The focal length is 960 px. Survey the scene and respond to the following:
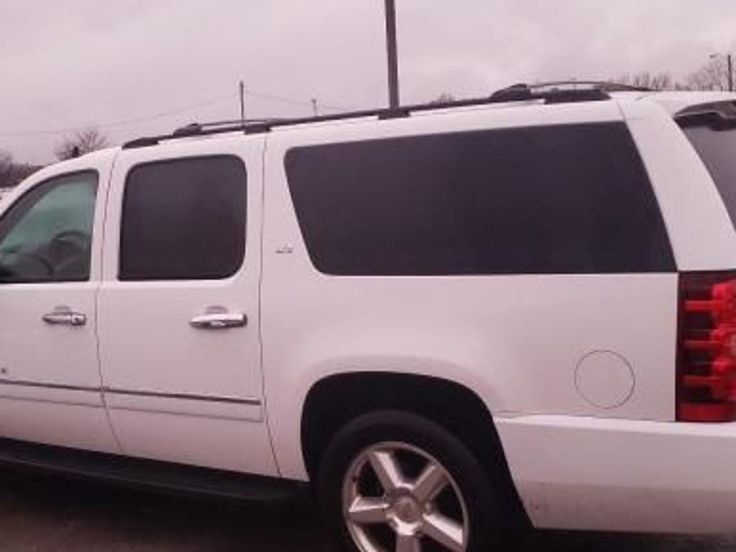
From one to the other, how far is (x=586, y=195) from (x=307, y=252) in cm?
109

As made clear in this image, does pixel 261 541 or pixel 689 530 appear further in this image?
pixel 261 541

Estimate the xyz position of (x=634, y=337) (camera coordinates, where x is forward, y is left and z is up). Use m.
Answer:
(3.08, -0.85, -0.20)

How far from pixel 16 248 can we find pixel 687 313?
3266 millimetres

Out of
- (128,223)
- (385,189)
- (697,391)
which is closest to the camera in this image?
(697,391)

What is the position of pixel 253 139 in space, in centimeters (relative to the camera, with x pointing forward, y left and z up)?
(400, 48, 56)

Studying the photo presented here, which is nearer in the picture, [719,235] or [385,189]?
[719,235]

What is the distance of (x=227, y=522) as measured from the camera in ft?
15.7

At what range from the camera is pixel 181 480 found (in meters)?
4.14

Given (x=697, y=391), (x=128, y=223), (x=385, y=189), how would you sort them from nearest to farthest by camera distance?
(x=697, y=391)
(x=385, y=189)
(x=128, y=223)

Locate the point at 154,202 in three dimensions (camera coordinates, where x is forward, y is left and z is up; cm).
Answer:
(424, 95, 32)

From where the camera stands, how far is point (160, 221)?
4.19 metres

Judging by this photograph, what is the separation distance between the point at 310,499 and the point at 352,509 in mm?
426

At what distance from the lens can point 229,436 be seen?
394cm

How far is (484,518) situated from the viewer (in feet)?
11.1

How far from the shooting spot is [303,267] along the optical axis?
3704 mm

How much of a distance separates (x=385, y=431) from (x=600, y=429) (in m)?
0.80

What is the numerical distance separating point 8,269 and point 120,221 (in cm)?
83

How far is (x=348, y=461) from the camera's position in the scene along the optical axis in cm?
364

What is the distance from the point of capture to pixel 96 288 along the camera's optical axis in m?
4.29

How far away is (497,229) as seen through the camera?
3344mm

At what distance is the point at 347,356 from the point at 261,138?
1.05 metres

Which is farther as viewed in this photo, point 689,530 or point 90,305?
point 90,305
